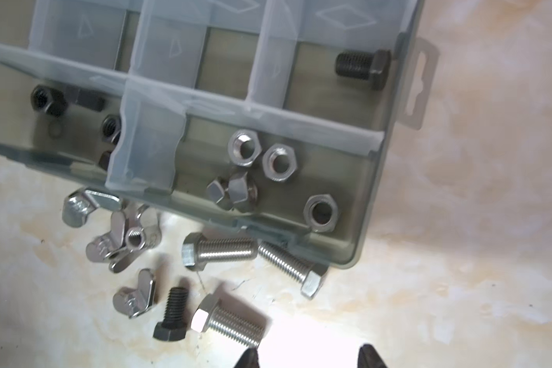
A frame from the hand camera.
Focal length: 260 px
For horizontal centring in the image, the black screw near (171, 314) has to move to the right.
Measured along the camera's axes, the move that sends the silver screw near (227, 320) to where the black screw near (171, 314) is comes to 4.5 cm left, 0.1 cm up and 0.8 cm forward.
